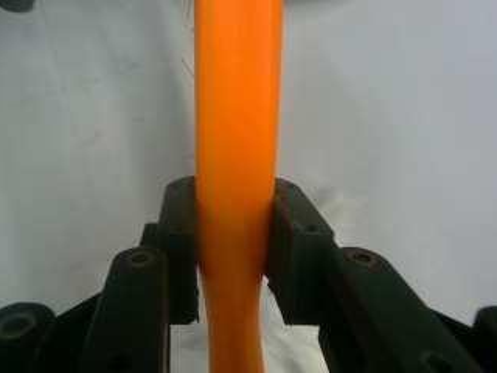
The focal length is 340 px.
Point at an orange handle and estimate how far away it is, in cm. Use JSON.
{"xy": [238, 24], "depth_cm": 7.8}
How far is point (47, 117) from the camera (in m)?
0.221
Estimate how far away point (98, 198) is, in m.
0.209
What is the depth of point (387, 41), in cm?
22.9
